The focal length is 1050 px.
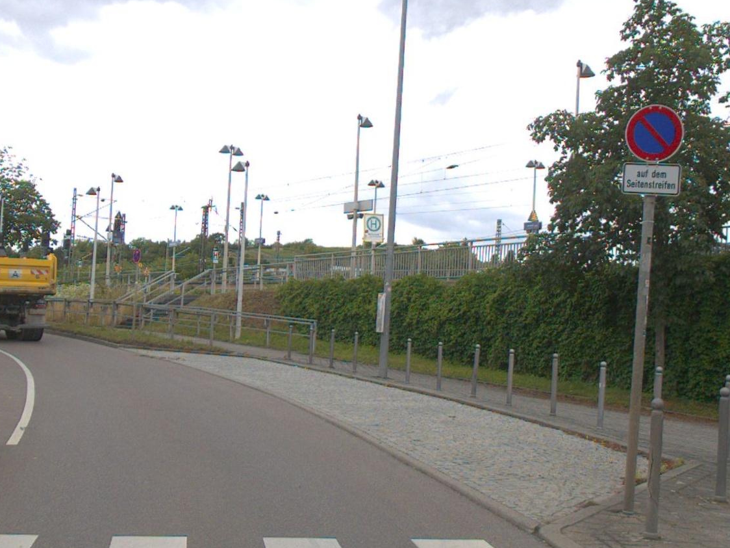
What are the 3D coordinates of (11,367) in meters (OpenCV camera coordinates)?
(-7.59, 1.91, 22.06)

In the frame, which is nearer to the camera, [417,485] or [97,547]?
[97,547]

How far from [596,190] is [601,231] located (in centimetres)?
162

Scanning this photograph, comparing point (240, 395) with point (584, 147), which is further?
point (584, 147)

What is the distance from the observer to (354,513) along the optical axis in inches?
310

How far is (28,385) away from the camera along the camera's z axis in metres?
17.7

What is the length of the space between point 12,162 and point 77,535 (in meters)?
56.4

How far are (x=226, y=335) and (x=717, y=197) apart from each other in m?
18.7

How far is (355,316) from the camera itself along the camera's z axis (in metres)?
36.4

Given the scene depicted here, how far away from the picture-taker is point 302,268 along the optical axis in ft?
131

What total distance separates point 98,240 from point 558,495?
41.1 metres

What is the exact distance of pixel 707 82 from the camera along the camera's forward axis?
26.1 m

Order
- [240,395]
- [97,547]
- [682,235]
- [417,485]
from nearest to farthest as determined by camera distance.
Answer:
[97,547] → [417,485] → [240,395] → [682,235]

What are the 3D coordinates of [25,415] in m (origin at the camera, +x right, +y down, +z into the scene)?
(-4.48, 1.78, 13.53)

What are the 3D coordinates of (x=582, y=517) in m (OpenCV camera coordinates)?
(1.57, 1.68, 7.66)

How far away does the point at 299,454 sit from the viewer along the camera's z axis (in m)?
11.0

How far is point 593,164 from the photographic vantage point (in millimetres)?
24886

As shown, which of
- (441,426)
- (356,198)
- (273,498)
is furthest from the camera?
(356,198)

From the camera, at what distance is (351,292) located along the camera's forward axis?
119 ft

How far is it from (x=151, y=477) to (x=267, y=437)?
310 centimetres

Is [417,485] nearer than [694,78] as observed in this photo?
Yes

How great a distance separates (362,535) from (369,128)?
32.8 m

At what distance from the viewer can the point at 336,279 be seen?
37.6m
